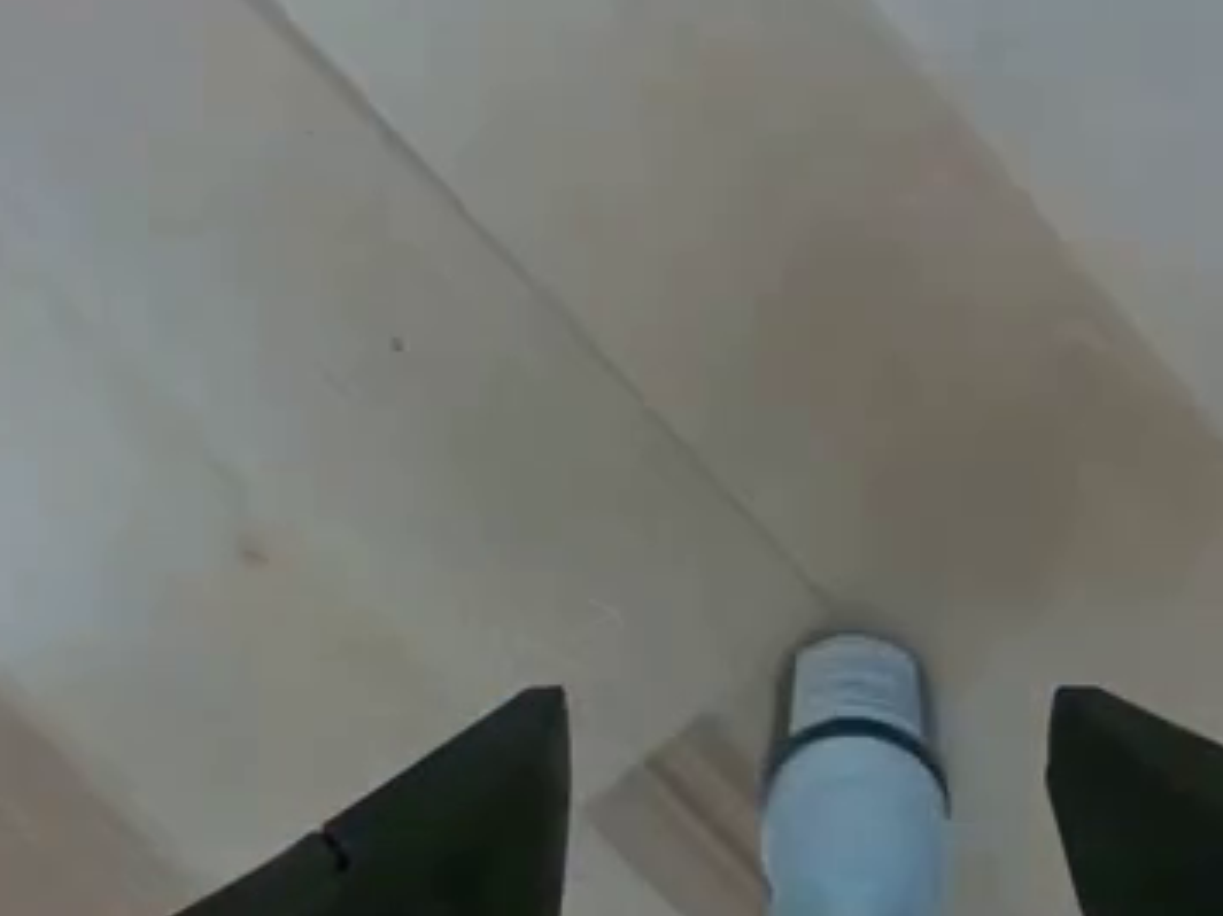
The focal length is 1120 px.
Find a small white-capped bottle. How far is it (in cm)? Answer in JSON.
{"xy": [856, 769], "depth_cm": 10.8}
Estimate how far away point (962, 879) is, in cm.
14.4
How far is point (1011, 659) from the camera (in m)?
0.133
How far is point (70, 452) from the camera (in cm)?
13.9
